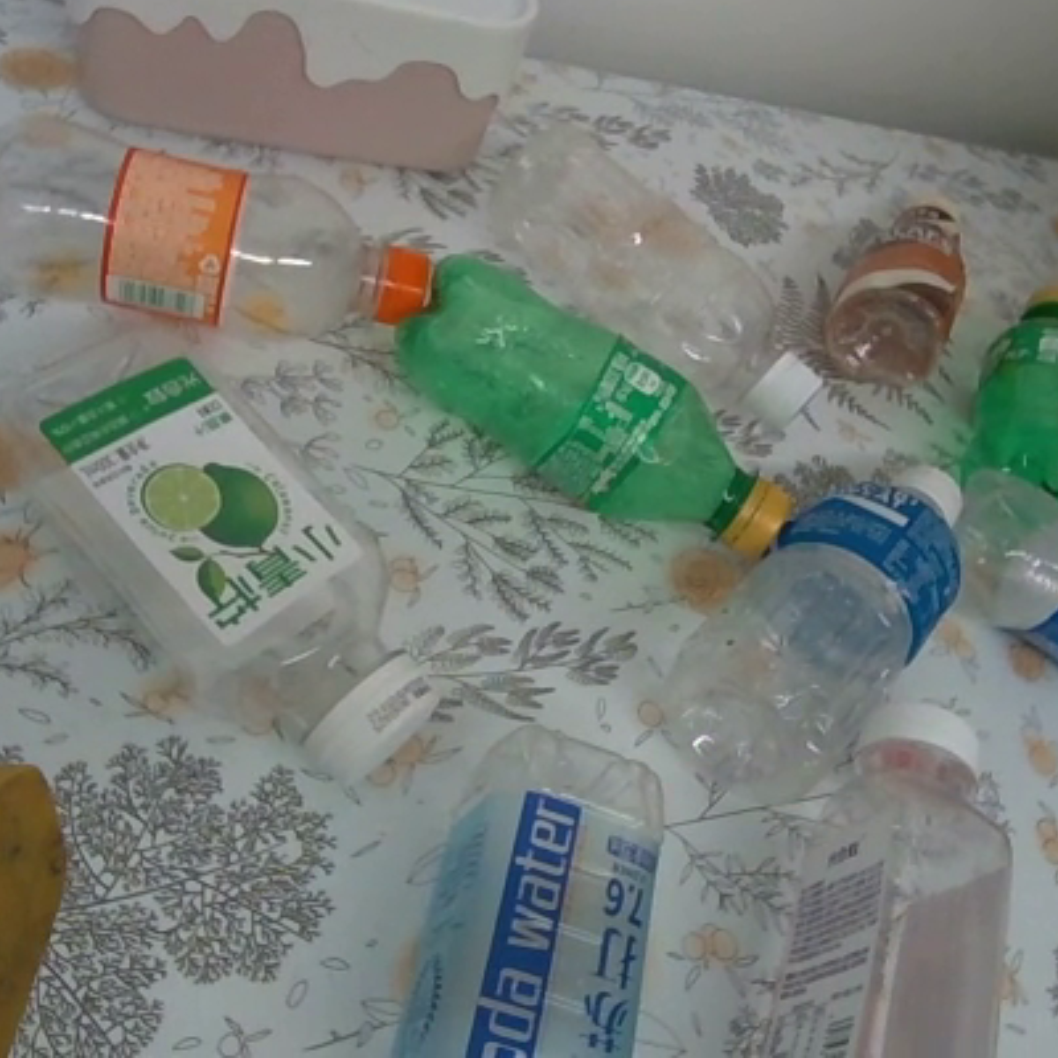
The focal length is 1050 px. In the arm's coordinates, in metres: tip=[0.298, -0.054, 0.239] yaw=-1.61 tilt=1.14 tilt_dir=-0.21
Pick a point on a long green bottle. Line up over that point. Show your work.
Long green bottle: at (569, 406)
Going straight down, the gripper lands: below the image
Offset right in the image ≈ 0.065 m
Offset up in the image ≈ 0.209 m
Image right, in the arm's axes = (cos(yaw), sin(yaw)) = (cos(-1.61), sin(-1.61)) = (-0.039, -0.999)
Image up, in the arm's axes = (-sin(yaw), cos(yaw)) = (0.999, -0.039)
Move = offset right · image right + offset up · image up = 0.065 · (-0.039, -0.999) + 0.209 · (0.999, -0.039) = (0.206, -0.073) m
Target = tip + move = (0.298, -0.054) + (0.206, -0.073) = (0.504, -0.127) m
Length of the move = √(0.206² + (-0.073)²) = 0.219 m
Lined up before the move (within 0.02 m)? 0.219 ≥ 0.02, so no
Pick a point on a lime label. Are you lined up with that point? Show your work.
Lime label: at (202, 532)
Going straight down, the gripper lands: below the image
Offset right in the image ≈ -0.048 m
Offset up in the image ≈ 0.135 m
Image right, in the arm's axes = (cos(yaw), sin(yaw)) = (cos(-1.61), sin(-1.61)) = (-0.039, -0.999)
Image up, in the arm's axes = (-sin(yaw), cos(yaw)) = (0.999, -0.039)
Move = offset right · image right + offset up · image up = -0.048 · (-0.039, -0.999) + 0.135 · (0.999, -0.039) = (0.137, 0.043) m
Target = tip + move = (0.298, -0.054) + (0.137, 0.043) = (0.435, -0.011) m
Length of the move = √(0.137² + 0.043²) = 0.144 m
Lined up (within 0.02 m)? 0.144 ≥ 0.02, so no
